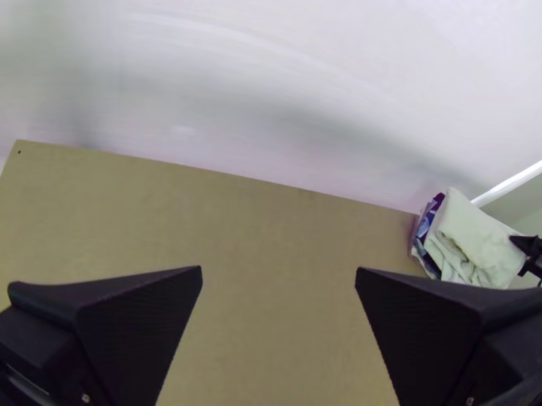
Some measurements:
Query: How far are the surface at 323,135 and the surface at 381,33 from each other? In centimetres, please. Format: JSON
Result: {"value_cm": 25.8}
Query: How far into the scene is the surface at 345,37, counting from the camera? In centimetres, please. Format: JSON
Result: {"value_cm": 35.7}
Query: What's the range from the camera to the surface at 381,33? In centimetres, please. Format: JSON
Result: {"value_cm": 34.4}
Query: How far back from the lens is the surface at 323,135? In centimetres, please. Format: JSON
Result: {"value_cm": 54.6}
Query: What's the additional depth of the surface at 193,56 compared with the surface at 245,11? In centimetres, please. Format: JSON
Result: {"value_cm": 5.4}
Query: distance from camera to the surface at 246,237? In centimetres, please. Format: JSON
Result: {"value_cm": 42.7}
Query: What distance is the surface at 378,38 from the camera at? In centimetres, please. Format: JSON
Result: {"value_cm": 35.4}
